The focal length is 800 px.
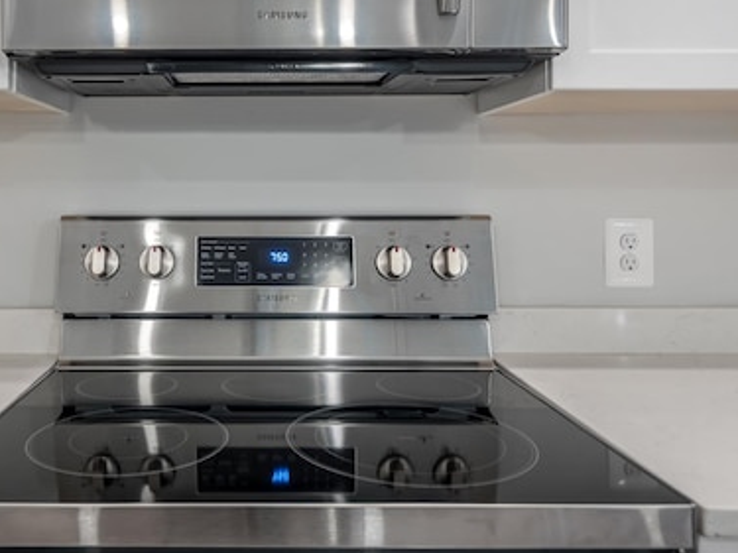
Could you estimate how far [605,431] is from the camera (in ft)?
3.37

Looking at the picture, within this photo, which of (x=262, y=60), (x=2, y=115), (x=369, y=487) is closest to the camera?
(x=369, y=487)

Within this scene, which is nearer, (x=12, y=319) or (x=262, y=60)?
(x=262, y=60)

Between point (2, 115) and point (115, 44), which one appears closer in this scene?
point (115, 44)

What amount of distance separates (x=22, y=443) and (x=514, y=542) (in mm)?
558

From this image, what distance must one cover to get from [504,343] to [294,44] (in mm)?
667

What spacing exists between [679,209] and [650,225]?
0.06m

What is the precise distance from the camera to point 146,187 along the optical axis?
4.42ft

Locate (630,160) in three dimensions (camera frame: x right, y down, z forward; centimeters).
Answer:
(45, -20, 144)

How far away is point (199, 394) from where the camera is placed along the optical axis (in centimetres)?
117

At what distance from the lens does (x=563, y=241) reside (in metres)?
1.43

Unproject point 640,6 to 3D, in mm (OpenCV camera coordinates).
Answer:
(358, -359, 1087)

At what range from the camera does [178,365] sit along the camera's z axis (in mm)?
1308

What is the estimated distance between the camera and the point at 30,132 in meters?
1.32

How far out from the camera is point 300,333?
1333mm

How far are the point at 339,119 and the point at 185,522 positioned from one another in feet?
2.65

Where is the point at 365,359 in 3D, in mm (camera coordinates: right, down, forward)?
(-9, 134, 1336)

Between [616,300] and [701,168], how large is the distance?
271 mm

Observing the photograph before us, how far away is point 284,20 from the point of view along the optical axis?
992 millimetres

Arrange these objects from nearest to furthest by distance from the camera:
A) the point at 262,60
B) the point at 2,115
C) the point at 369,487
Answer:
the point at 369,487
the point at 262,60
the point at 2,115

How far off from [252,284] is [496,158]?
0.48 m

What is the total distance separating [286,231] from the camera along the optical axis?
133 cm

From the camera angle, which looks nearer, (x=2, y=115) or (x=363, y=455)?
(x=363, y=455)
